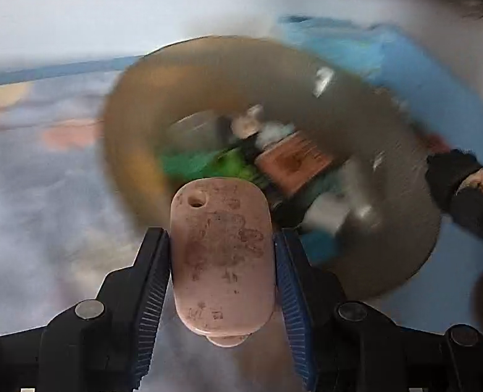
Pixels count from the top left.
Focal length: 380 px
The depth of point 19,84 exceeds that of the pink oval tag at 220,254 by 17.8 centimeters.
From the viewpoint of this photo, the brown ribbed bowl at 149,93 is 29.3 centimeters away.
Of point 207,232 and point 209,381, the camera is farther from point 209,381.
The z-distance from the camera to point 24,280 is 22.1 centimeters.
